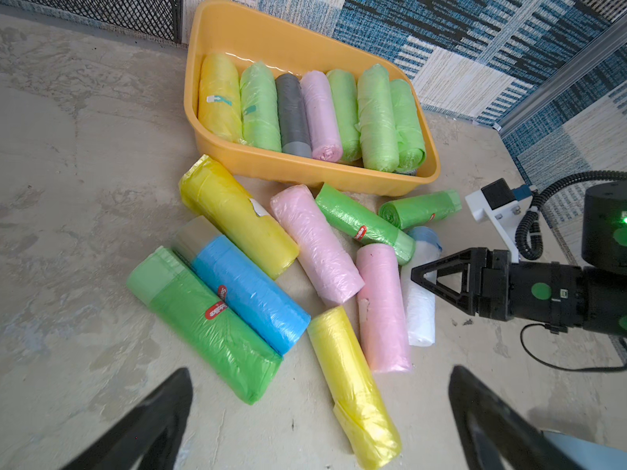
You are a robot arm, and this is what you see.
As the crow flies, the white roll at (x=419, y=310) to pixel (x=52, y=59) is 0.52 m.
The distance of the storage box at (x=316, y=173) from the pink roll at (x=382, y=310) is about 0.17 m.
The estimated depth of the storage box at (x=316, y=173) from the camera is 0.31 m.
